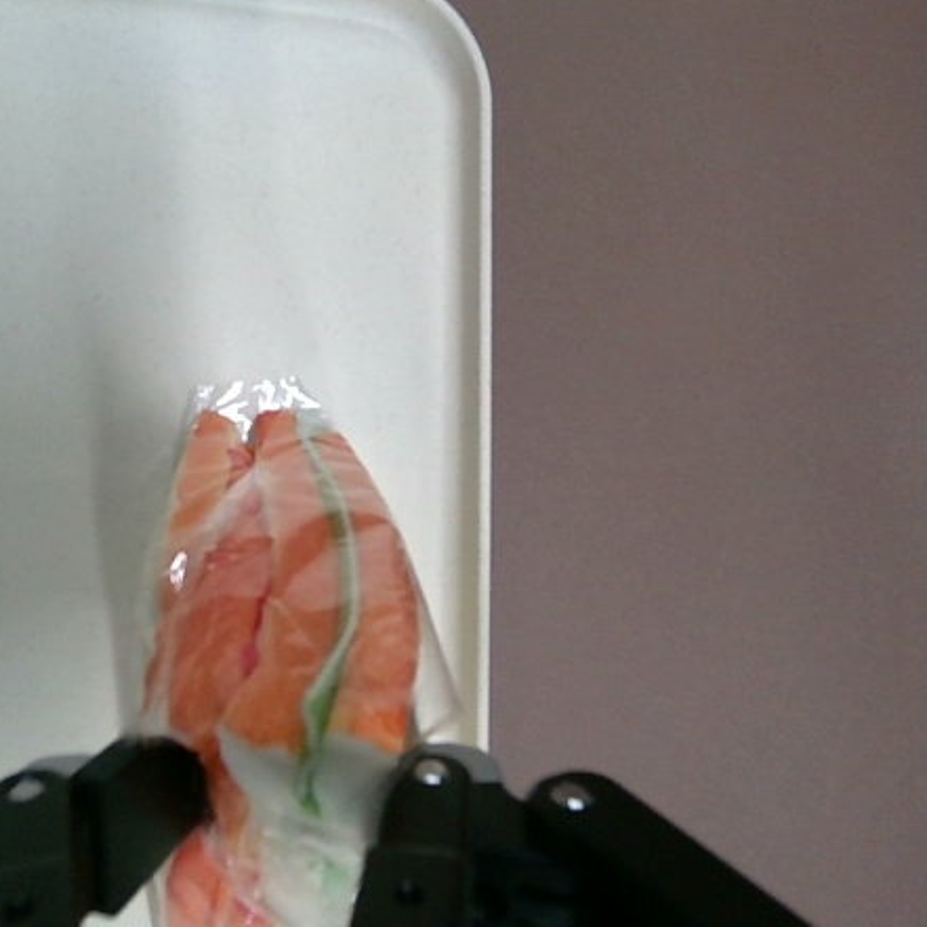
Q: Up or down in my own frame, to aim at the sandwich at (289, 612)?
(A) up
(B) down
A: (A)
